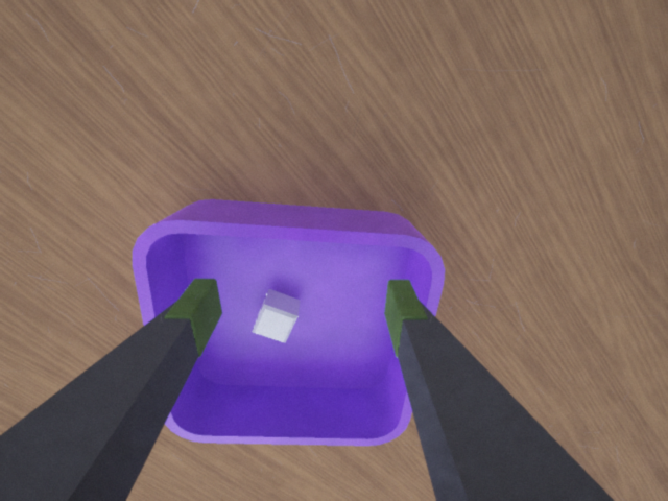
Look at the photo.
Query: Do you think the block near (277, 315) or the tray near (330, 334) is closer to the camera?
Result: block
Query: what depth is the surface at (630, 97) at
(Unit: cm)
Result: 14.0
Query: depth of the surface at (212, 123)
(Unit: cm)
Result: 13.7
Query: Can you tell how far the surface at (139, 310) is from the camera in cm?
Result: 17.3
